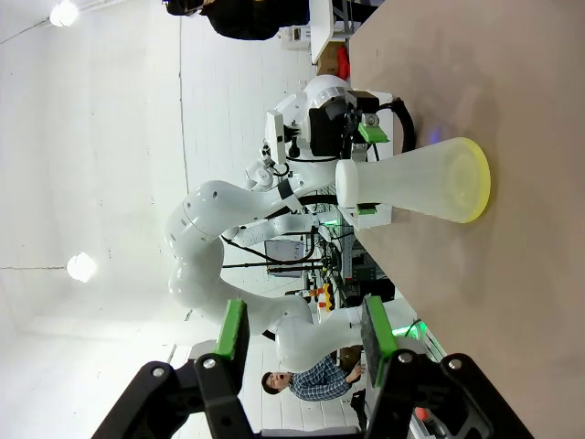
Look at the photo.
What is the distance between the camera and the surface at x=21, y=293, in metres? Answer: Depth: 3.53m.
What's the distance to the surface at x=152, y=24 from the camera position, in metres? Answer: It's 3.45m away.
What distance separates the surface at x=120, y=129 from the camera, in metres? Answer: Maybe 3.77m.
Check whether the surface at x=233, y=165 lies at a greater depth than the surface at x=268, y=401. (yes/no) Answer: yes
